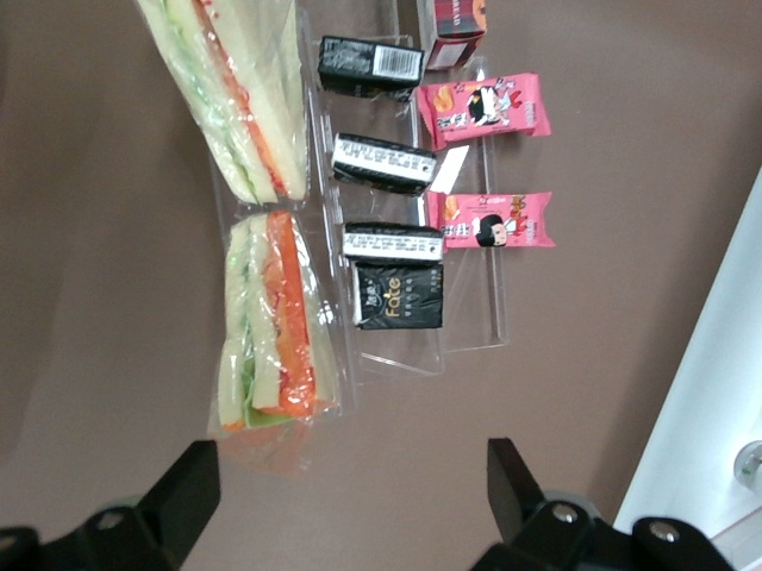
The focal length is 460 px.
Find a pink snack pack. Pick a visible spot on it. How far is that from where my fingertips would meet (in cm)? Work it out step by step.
Where the fingertips would meet: pixel (357, 443), depth ≈ 15.5 cm
Pink snack pack: pixel (464, 110), depth ≈ 40.3 cm
Forward = object depth − fingertip depth = 40.3 − 15.5 = 24.8 cm
Right of the fingertips ≈ 7.9 cm
Down from the fingertips ≈ -20.9 cm
Distance = √(forward² + right² + down²) = √(24.8² + 7.9² + (-20.9)²) = 33.4 cm
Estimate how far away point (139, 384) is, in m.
0.47
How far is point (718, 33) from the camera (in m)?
0.49
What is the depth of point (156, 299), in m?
0.46
